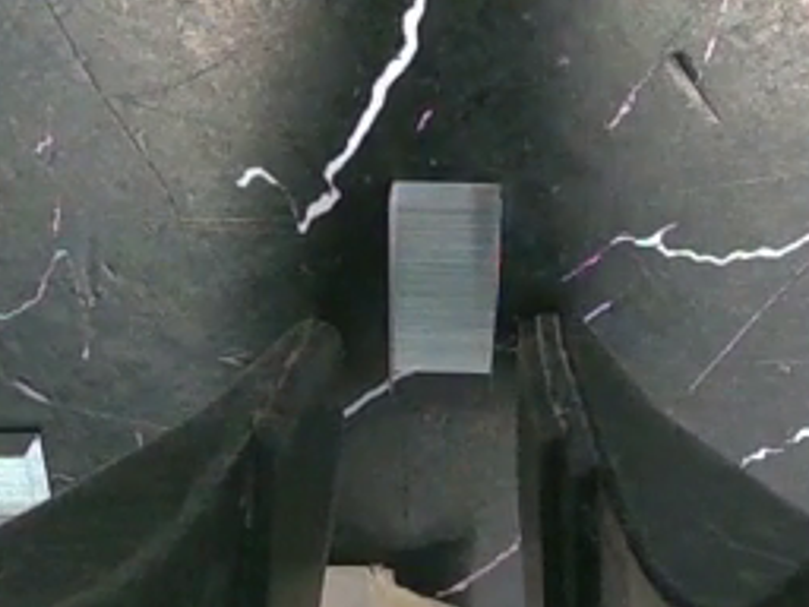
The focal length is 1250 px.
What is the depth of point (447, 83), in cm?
14.0
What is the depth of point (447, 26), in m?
0.14
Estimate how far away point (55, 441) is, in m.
0.16
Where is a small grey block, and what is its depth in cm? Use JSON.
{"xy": [444, 219], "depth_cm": 14.6}
